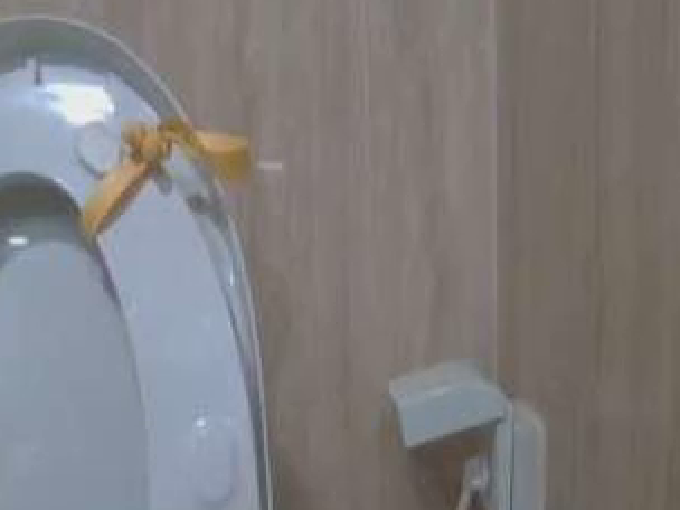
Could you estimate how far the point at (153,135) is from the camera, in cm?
56.8
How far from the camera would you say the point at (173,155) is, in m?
0.576
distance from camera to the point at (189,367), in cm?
53.6
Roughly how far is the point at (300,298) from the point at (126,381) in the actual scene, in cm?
34.6
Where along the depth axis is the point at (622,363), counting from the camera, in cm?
61.2
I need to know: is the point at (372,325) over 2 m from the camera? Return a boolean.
false
